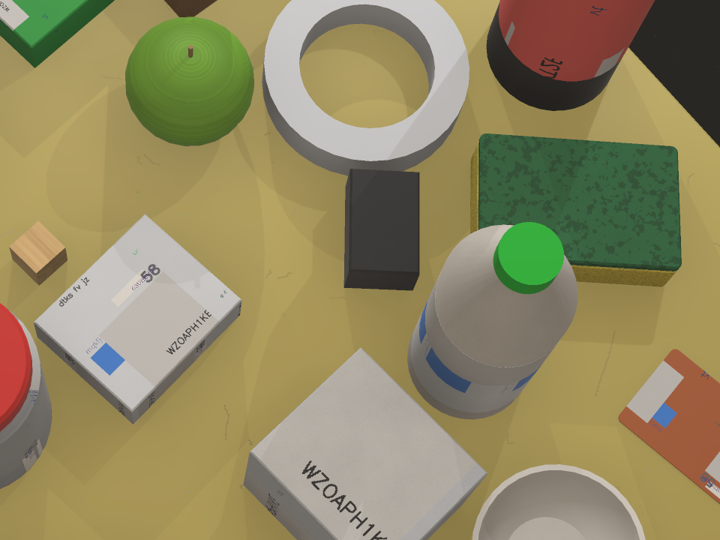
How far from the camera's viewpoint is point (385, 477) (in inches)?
32.61

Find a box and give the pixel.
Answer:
[361, 463]

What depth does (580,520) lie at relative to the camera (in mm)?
905

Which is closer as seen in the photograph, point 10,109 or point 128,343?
point 128,343

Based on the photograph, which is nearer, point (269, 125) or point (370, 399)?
point (370, 399)

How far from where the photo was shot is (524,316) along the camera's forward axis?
0.793 m

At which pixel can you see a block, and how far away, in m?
(38, 253), 0.907 m

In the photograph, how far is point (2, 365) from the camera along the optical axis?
795 millimetres

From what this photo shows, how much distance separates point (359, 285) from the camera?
3.066 ft

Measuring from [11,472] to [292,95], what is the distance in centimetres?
25.5

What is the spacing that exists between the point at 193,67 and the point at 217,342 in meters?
0.147

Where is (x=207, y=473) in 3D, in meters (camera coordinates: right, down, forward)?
(-0.080, 0.106, 0.899)

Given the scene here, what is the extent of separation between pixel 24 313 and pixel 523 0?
312 mm

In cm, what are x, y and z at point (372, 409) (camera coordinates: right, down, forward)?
(0.6, 6.8, 83.9)

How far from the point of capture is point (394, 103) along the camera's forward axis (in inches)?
38.55

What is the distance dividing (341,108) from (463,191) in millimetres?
84

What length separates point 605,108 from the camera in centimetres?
99.2

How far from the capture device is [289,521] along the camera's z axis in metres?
0.872
